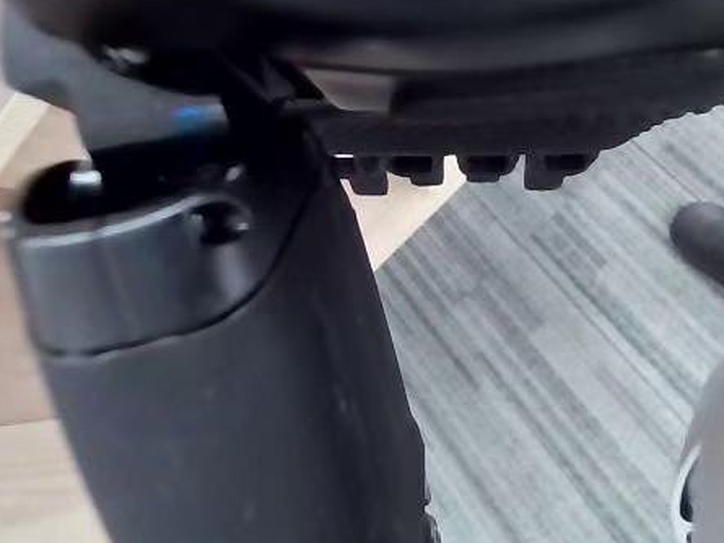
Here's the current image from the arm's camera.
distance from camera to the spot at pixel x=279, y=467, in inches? 1.9
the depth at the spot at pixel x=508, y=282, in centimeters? 62.5
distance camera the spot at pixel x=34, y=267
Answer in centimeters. 4.4
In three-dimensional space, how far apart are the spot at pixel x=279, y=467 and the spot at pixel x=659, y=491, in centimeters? 61.1
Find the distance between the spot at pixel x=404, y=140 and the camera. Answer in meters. 0.075
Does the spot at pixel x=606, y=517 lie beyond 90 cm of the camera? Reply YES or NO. NO.
